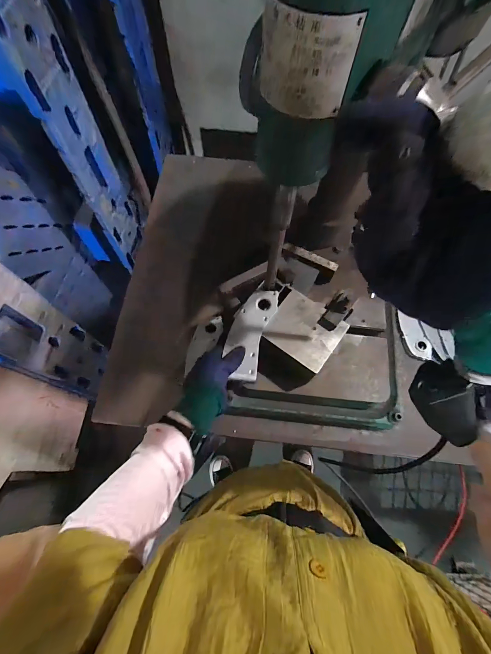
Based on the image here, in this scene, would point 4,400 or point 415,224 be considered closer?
point 415,224

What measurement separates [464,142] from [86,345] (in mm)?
874

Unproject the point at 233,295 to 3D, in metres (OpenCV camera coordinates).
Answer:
(-0.021, -0.055, 0.556)

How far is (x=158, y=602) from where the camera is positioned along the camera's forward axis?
0.178 metres

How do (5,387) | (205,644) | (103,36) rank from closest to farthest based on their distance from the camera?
(205,644)
(5,387)
(103,36)

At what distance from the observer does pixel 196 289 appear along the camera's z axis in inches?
28.92

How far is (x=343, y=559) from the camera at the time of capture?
0.702 feet

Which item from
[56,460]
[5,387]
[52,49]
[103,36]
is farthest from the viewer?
[56,460]

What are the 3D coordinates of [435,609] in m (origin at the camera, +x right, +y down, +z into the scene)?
(0.128, 0.191, 0.191)

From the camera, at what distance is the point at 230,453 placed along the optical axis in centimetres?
128.1

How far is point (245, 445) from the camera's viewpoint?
128.1 cm

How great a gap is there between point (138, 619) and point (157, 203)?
0.836 metres

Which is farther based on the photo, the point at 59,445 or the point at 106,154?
the point at 59,445

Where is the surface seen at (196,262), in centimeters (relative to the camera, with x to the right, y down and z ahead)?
(-12.3, -15.6, 75.5)

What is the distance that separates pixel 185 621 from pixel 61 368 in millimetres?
700

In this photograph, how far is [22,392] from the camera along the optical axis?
808 millimetres

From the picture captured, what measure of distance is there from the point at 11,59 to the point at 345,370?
2.571ft

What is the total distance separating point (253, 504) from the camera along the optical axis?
34.8cm

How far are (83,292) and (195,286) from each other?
17.89 inches

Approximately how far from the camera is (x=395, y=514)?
1.196 m

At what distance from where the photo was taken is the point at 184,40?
1186 millimetres

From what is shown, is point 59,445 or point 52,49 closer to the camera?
point 52,49

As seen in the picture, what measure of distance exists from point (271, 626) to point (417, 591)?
0.106 m
